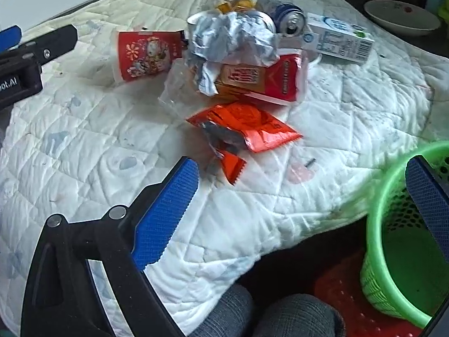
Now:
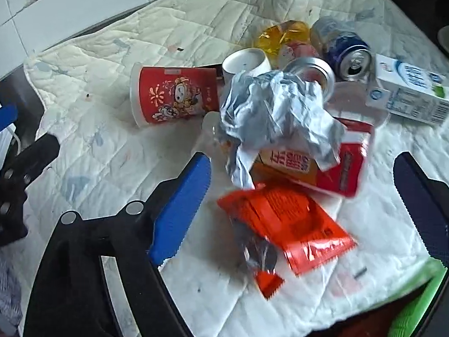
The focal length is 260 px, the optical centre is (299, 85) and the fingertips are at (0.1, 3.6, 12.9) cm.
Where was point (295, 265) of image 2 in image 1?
[254, 146]
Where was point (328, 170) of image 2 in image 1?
[272, 69]
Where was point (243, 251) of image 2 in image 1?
[211, 148]
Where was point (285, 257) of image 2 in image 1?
[245, 142]
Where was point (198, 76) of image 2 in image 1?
[166, 37]
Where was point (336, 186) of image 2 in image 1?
[280, 91]
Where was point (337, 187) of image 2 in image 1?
[281, 92]
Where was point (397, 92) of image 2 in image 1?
[324, 35]
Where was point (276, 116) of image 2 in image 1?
[233, 33]
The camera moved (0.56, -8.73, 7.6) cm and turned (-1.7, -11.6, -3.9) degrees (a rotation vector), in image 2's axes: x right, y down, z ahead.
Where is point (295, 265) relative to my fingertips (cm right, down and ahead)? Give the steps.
Match in image 1: (254, 146)
Lens distortion: too large to triangulate
Estimated depth ≈ 16.1 cm
Right of the camera ≈ -0.3 cm
Down from the camera ≈ 13.4 cm
Offset = (right, down, depth) − fingertips = (-0.3, 13.4, 16.1) − (0.1, 3.6, 12.9) = (-0.4, 9.8, 3.2) cm
If I closed now, would that point be between the fingertips? no
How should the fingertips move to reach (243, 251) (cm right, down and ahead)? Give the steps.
Match in image 1: (211, 148)
Lens distortion: too large to triangulate
Estimated depth ≈ 17.1 cm
Right of the camera ≈ -4.4 cm
Down from the camera ≈ 13.0 cm
Offset = (right, down, depth) − fingertips = (-4.4, 13.0, 17.1) − (0.1, 3.6, 12.9) = (-4.5, 9.4, 4.2) cm
If I closed now, would that point be between the fingertips? no
